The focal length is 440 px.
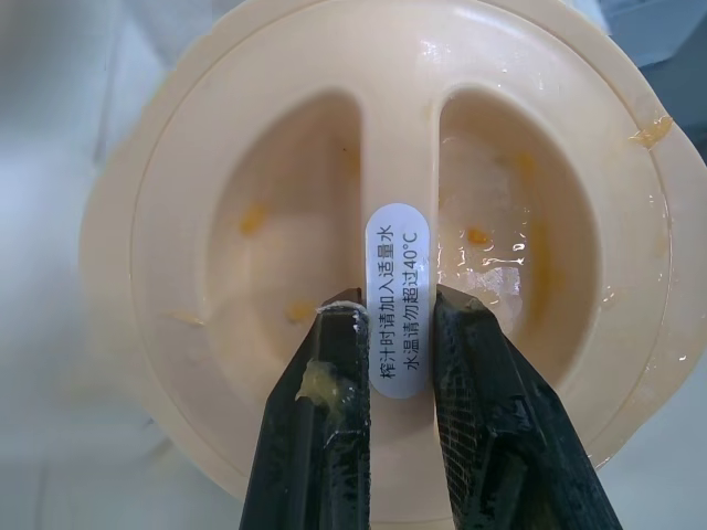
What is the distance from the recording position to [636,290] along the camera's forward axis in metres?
0.101

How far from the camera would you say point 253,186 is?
0.345 feet

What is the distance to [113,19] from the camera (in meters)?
0.363

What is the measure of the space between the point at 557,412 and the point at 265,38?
94 mm

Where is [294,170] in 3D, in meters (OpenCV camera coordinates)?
(-0.014, -0.023, 0.106)

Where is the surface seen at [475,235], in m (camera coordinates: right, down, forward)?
(0.032, -0.007, 0.111)

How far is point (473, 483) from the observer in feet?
0.215

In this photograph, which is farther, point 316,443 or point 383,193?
point 383,193

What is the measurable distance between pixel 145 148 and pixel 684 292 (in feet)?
0.431

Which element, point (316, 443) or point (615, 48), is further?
point (615, 48)

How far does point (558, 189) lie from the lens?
0.102m

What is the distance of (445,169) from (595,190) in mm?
35

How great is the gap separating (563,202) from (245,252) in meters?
0.079

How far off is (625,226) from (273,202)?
0.084 meters

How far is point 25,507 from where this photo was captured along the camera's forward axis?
0.226 meters

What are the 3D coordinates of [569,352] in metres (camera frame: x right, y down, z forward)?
(0.053, 0.021, 0.103)

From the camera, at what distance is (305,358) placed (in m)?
0.073

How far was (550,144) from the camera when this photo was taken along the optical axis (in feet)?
0.321

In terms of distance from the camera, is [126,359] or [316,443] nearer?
[316,443]

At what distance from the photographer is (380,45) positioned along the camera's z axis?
93 millimetres

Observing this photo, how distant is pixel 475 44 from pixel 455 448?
84mm
